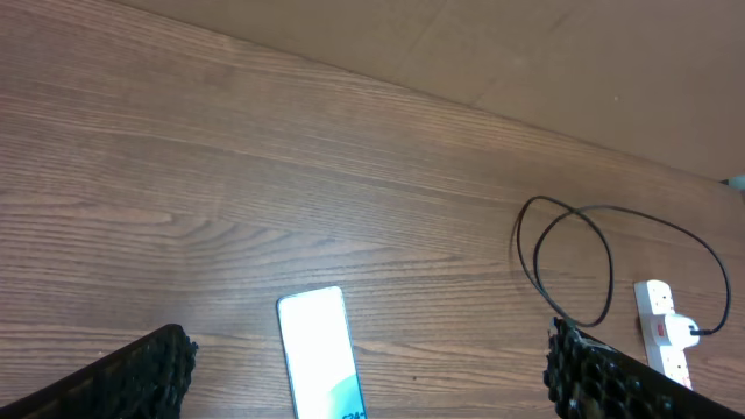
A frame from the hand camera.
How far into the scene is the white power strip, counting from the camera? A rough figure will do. Roughly 624 millimetres.
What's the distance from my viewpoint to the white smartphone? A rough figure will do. Roughly 416 millimetres.
